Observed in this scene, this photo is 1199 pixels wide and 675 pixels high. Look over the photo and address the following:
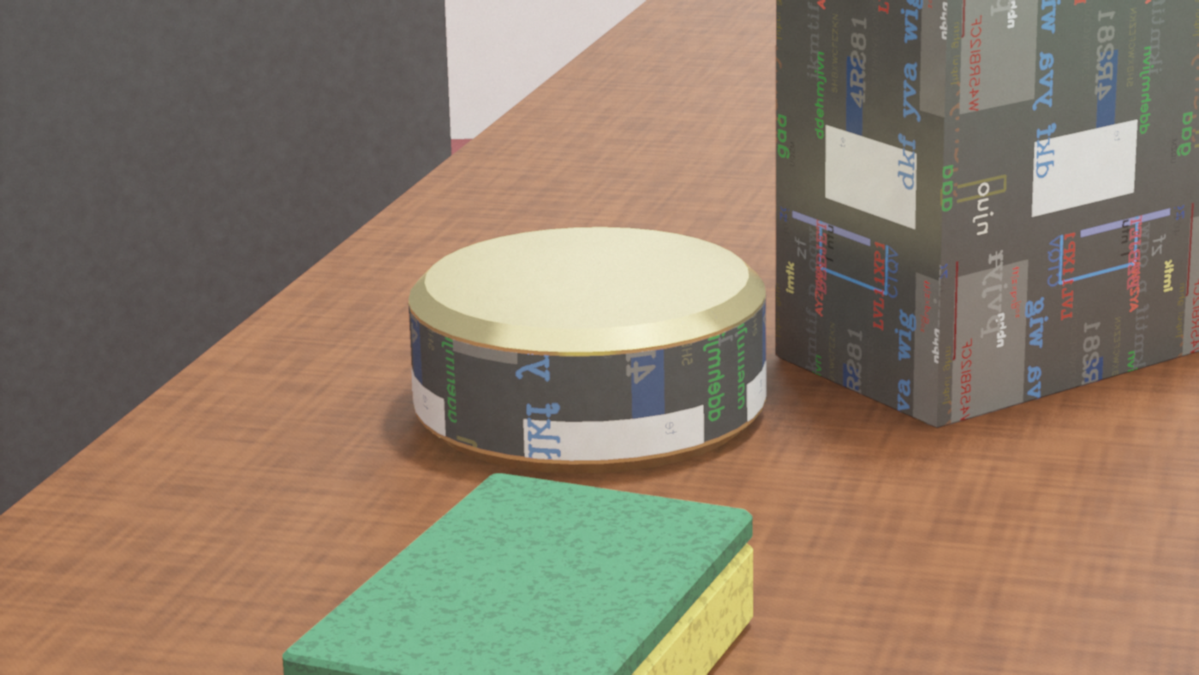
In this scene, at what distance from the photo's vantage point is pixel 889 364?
603mm

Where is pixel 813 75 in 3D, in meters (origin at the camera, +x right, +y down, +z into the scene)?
(0.051, -0.063, 0.605)

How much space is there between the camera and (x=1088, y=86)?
23.25 inches

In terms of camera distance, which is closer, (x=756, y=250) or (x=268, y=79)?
(x=756, y=250)

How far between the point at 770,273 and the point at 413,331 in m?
0.150

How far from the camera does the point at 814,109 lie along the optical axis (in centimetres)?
60.7

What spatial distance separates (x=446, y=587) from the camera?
1.510ft

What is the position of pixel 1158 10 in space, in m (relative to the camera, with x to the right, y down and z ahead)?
(0.133, -0.078, 0.597)

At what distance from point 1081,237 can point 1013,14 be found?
63 mm

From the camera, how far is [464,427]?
1.891 ft

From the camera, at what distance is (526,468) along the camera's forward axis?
1.886 ft

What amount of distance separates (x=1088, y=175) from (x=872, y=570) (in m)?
0.131

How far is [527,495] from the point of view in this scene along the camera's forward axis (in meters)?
0.500

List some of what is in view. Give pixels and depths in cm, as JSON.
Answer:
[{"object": "can", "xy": [588, 349], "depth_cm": 55.9}]

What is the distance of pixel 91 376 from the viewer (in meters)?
1.079

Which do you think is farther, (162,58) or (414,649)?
(162,58)

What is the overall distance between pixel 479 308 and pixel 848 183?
9.6cm

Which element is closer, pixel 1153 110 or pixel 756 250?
pixel 1153 110
